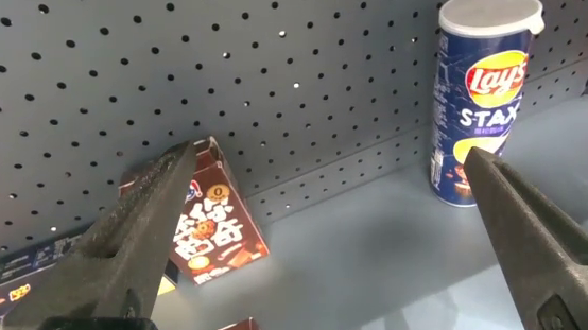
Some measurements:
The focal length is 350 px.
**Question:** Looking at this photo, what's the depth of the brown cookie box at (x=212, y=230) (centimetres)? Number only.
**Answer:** 34.4

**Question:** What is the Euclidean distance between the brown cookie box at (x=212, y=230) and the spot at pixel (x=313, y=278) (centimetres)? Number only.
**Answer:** 11.6

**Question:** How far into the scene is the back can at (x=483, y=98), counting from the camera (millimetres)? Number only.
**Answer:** 281

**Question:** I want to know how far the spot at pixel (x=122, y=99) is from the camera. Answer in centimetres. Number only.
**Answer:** 28.4

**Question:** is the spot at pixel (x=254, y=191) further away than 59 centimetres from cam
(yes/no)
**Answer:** no

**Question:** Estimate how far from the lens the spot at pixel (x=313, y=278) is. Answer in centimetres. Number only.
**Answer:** 36.3

